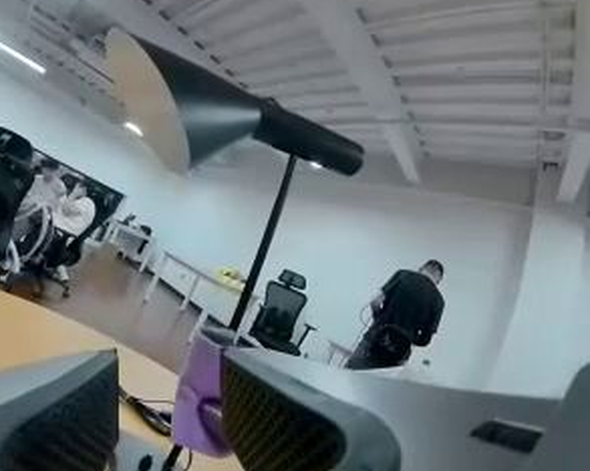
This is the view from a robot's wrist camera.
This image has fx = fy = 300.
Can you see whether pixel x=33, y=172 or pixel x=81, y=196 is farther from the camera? Pixel x=81, y=196 is the farther one.
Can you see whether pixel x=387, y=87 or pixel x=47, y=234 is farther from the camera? Pixel x=387, y=87 is the farther one.
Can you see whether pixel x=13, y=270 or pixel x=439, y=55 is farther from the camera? Pixel x=439, y=55 is the farther one.
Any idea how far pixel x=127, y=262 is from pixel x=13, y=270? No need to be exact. roughly 293 centimetres
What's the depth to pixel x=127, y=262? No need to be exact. Roughly 414 centimetres from the viewpoint.
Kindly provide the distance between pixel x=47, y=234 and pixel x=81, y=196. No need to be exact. It comes to 78 centimetres.
